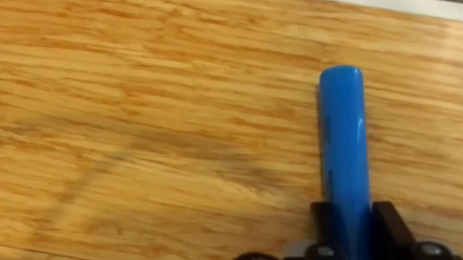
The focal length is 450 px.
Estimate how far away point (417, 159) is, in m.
0.188
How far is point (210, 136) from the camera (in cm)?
18.9
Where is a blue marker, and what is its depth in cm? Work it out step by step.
Location: (344, 130)
Edge pixels: (322, 179), (369, 176)
Apparent span = sqrt((369 - 322)**2 + (179 - 176)**2) = 47 px
Real span ~ 1.8 cm
Depth = focal length * real span / apparent span = 450 * 1.8 / 47 = 17.2 cm
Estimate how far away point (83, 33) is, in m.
0.199
